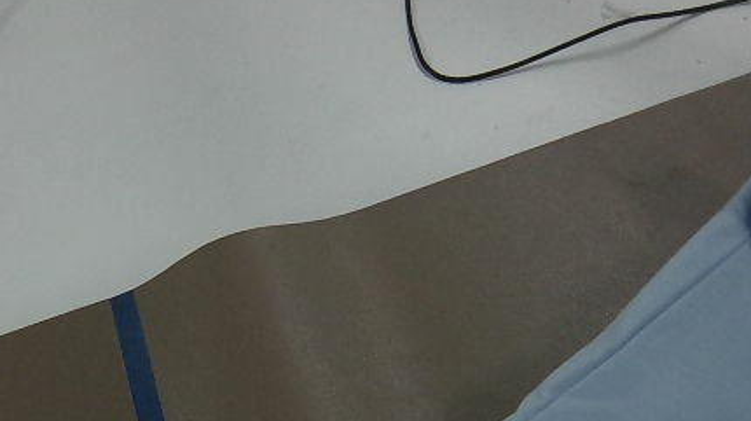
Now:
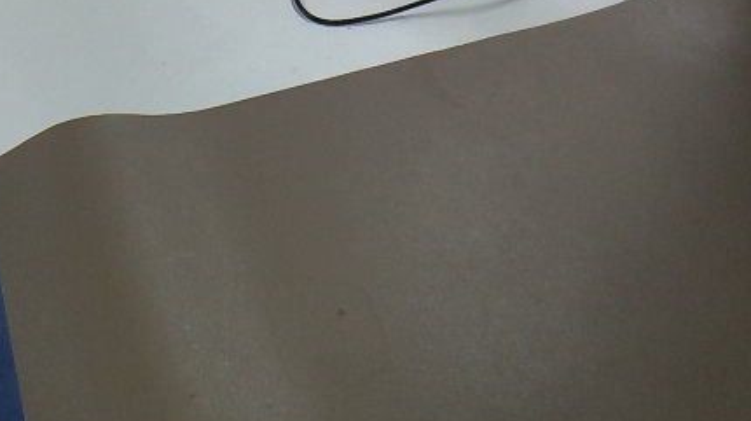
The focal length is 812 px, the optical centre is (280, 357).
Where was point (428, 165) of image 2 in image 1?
[609, 257]
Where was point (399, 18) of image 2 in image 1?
[532, 68]
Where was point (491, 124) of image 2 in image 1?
[675, 205]
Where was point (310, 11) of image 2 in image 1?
[436, 69]
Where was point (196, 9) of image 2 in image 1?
[317, 79]
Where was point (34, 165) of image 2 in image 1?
[186, 286]
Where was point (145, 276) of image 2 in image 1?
[313, 405]
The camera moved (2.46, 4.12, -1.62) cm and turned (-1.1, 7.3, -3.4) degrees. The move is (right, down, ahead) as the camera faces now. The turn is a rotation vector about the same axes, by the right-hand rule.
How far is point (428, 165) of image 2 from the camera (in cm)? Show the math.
In image 1: (609, 257)
Lens distortion: small
Corrected for the turn = (609, 257) rotated by (1.1, -7.3, 3.4) degrees = (500, 262)
Shift in y = 262 - 165 = 97 px
Pixels from centre = 262 - 357 = -95 px
Depth = (focal length × move down - pixels from centre × move ahead) / shift = (812 × 4.12 - (-95) × (-1.62)) / 97 = (3345.44 - 153.9) / 97 = 3191.54 / 97 = 32.9 cm
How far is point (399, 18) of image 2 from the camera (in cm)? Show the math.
In image 1: (532, 68)
Lens distortion: small
Corrected for the turn = (532, 68) rotated by (1.1, -7.3, 3.4) degrees = (440, 72)
Shift in y = 72 - 18 = 54 px
Pixels from centre = 72 - 357 = -285 px
Depth = (focal length × move down - pixels from centre × move ahead) / shift = (812 × 4.12 - (-285) × (-1.62)) / 54 = (3345.44 - 461.7) / 54 = 2883.74 / 54 = 53.4 cm
